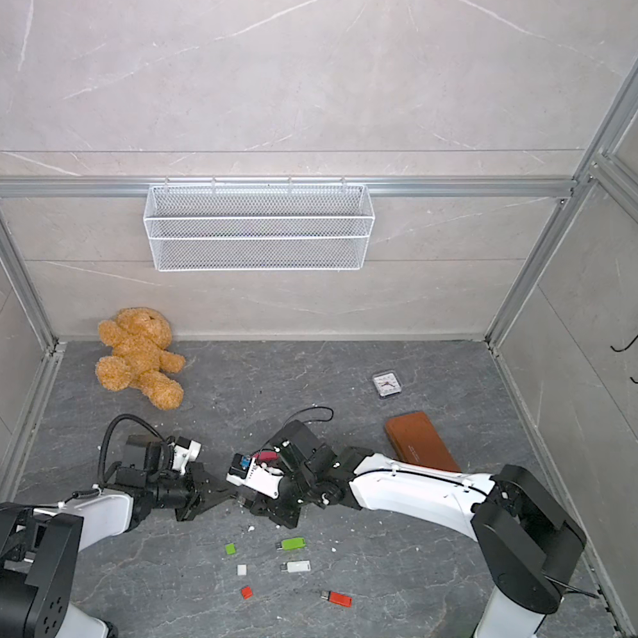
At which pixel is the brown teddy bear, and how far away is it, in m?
(139, 338), 1.113 m
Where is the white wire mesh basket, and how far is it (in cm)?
(179, 235), 95.4 cm
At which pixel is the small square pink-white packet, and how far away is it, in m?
(387, 383), 1.112 m
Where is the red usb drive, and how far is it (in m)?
(340, 599), 0.821 m
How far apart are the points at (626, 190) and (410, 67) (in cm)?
42.9
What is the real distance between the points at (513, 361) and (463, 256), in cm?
33.8
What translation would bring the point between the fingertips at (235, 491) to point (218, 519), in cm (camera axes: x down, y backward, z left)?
6.7, -5.2, 3.6
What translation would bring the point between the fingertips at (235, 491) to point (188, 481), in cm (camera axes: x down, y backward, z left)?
-3.1, 5.9, 7.9
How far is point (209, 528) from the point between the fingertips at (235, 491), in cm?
10.4
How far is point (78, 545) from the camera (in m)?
0.49
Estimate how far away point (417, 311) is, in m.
1.20
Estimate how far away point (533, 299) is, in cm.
112.1
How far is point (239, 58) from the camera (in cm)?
77.1
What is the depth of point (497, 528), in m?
0.46
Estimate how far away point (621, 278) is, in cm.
86.7
